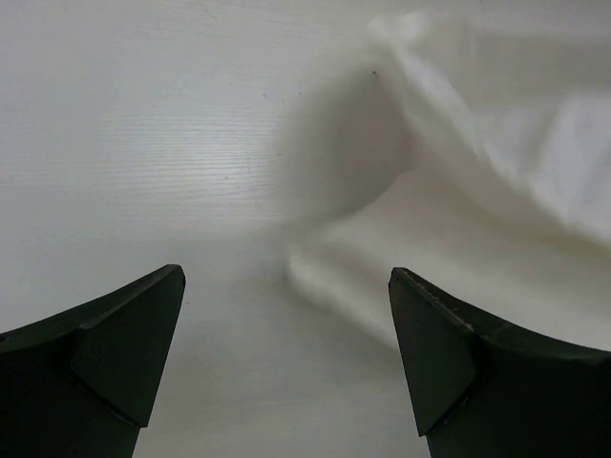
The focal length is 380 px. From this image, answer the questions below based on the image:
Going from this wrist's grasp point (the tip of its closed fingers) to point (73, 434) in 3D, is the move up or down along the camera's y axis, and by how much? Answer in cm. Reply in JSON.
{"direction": "down", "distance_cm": 2.7}

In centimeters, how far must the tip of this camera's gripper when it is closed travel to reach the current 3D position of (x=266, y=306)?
22.3

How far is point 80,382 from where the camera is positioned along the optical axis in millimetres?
82

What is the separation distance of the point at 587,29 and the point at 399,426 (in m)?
0.544

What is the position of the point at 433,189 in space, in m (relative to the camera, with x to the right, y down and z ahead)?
(0.150, -0.048, 0.413)

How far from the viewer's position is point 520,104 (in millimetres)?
447

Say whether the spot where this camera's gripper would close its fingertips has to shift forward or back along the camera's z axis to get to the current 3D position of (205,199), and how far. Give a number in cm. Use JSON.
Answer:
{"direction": "forward", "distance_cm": 20.1}

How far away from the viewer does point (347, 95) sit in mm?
389

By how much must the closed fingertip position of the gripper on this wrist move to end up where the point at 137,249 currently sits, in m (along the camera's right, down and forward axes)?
(-0.138, -0.002, 0.184)

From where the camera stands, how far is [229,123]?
35.7cm

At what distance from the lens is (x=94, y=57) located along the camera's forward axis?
32.7cm

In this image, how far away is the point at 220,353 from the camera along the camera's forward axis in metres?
0.351

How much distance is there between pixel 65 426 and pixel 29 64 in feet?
1.144

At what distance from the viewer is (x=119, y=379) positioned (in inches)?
3.91

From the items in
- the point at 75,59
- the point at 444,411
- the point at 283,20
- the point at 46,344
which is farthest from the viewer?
the point at 283,20

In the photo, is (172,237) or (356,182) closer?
(172,237)

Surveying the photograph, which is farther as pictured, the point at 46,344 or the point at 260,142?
the point at 260,142

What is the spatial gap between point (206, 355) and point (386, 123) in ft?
0.974

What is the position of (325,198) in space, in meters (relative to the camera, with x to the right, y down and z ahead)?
(0.027, -0.034, 0.381)

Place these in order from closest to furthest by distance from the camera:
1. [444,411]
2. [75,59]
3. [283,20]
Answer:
1. [444,411]
2. [75,59]
3. [283,20]

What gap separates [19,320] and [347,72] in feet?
1.251

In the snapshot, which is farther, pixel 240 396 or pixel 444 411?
pixel 240 396

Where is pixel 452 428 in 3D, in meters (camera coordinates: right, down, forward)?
(0.037, 0.048, 0.090)

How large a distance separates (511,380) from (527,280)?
450 millimetres

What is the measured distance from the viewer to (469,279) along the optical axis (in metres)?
0.424

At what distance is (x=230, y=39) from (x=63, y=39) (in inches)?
5.69

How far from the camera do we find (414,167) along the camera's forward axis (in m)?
0.408
